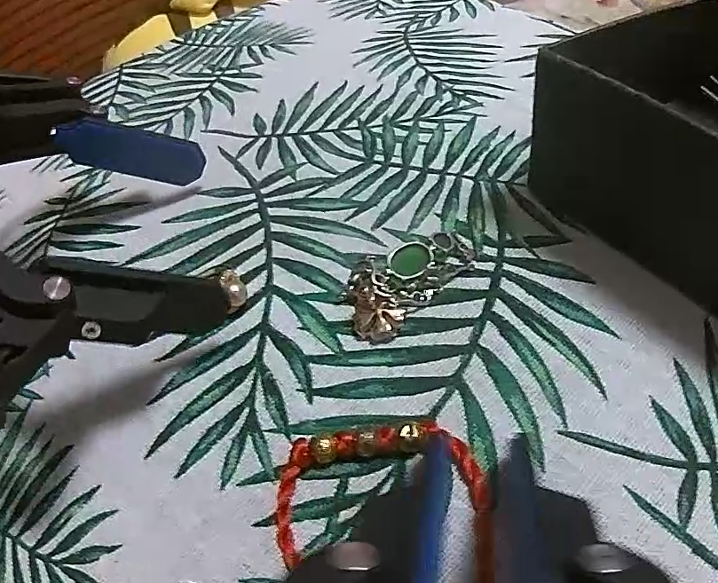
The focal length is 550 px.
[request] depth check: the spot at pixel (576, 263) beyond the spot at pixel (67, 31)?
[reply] no
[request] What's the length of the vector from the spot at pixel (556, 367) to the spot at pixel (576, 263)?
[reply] about 4.1 cm
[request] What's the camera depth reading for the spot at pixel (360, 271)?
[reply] about 16.5 cm
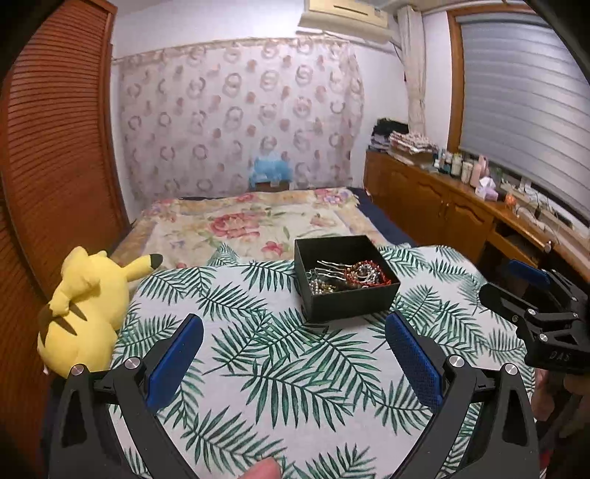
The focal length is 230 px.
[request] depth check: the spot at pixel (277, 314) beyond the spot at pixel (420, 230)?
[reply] no
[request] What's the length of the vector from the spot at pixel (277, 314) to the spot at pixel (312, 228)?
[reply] about 83.9 cm
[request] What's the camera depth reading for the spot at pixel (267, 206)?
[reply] about 132.1 cm
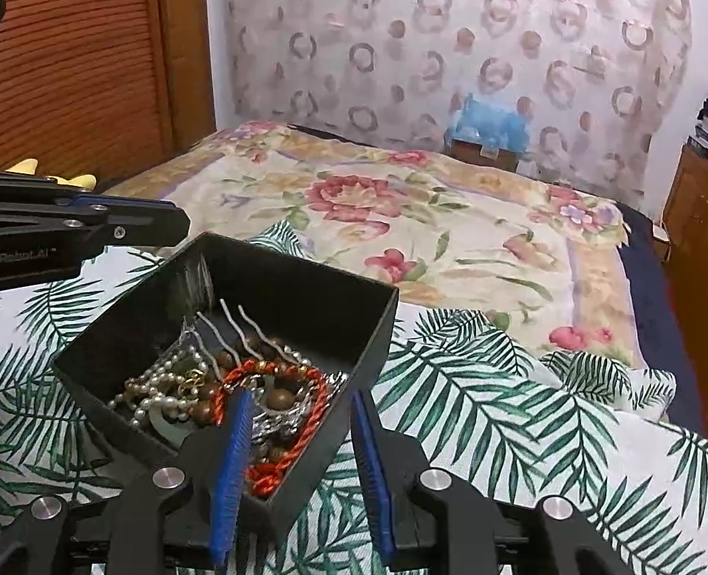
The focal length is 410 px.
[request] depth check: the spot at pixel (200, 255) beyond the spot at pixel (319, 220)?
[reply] no
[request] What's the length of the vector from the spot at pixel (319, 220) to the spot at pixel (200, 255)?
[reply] about 71.9 cm
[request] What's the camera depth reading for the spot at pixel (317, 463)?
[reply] about 15.8 cm
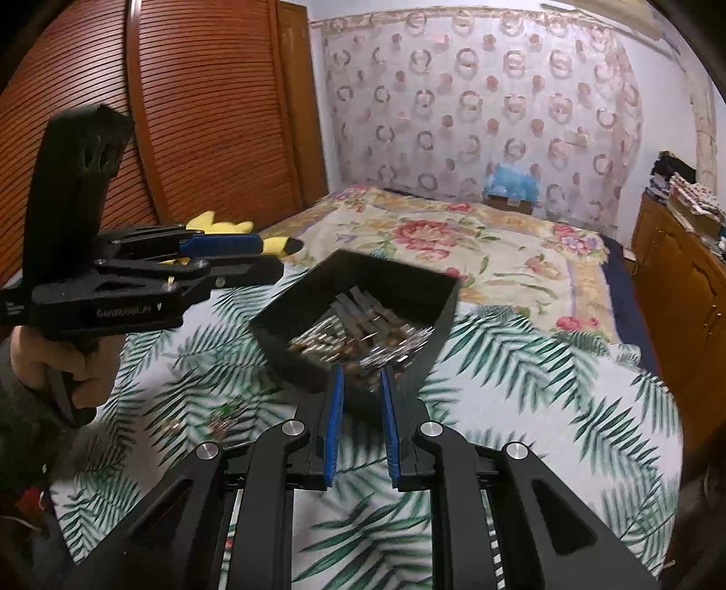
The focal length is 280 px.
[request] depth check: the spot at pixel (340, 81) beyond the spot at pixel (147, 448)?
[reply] yes
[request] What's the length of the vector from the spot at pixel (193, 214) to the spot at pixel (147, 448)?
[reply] about 94.7 cm
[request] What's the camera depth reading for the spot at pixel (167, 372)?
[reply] about 24.7 cm
